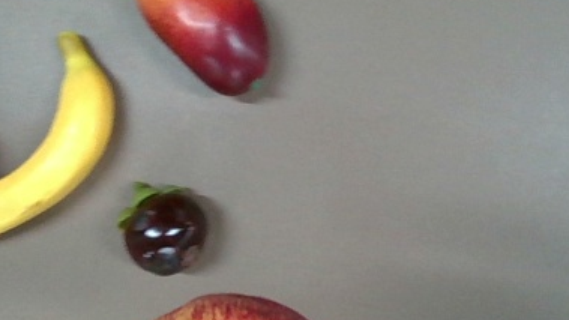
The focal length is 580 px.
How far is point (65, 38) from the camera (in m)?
0.424
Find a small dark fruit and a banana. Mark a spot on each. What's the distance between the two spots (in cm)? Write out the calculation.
Small dark fruit: at (164, 224), depth ~ 39.9 cm
Banana: at (74, 143), depth ~ 41.2 cm
Offset in the image plane ~ 8.8 cm
Depth offset = 41.2 - 39.9 = 1.3 cm
Distance = sqrt(offset in the image plane**2 + depth offset**2) = sqrt(8.8**2 + 1.3**2) = 8.9 cm
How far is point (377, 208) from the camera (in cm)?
43.6
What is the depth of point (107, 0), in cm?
42.9
